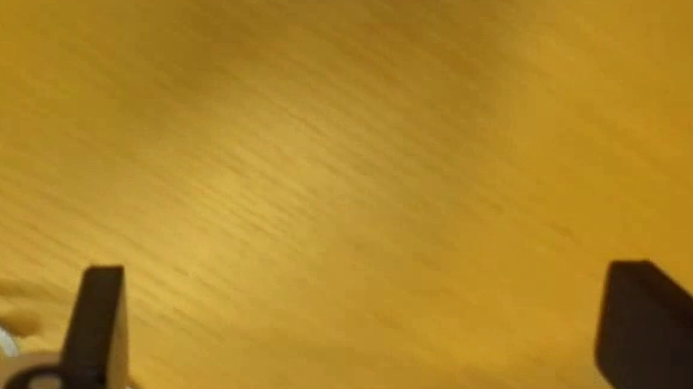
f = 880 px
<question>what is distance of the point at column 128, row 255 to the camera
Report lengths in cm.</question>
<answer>35.0 centimeters</answer>
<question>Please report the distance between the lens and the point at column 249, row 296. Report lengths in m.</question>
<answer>0.360 meters</answer>
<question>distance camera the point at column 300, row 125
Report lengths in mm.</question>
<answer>350 millimeters</answer>
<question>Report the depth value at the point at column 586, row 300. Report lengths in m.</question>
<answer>0.382 meters</answer>
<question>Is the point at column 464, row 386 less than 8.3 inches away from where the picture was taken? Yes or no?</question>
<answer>no</answer>
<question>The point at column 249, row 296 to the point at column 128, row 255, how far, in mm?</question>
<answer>53 millimeters</answer>
